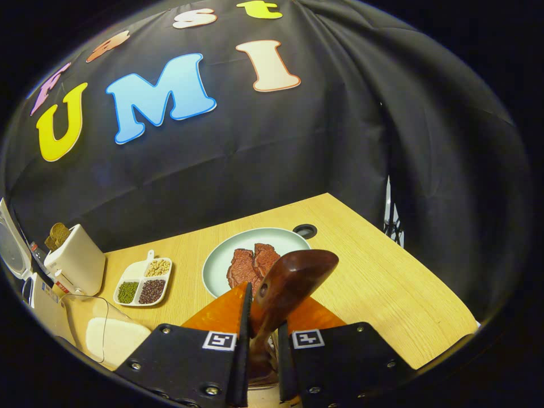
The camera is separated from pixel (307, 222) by 41.2 centimeters.
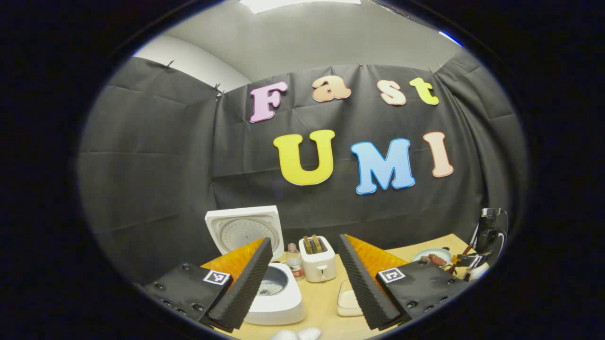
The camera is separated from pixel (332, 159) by 83.3 centimeters.
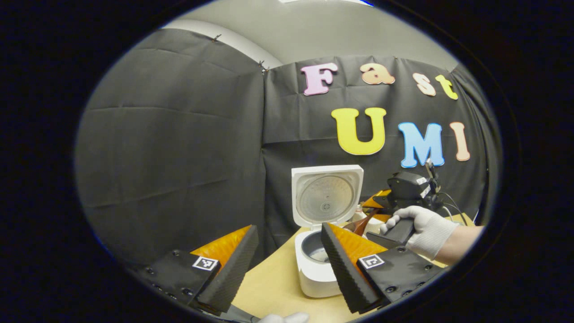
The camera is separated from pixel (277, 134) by 104.4 centimeters.
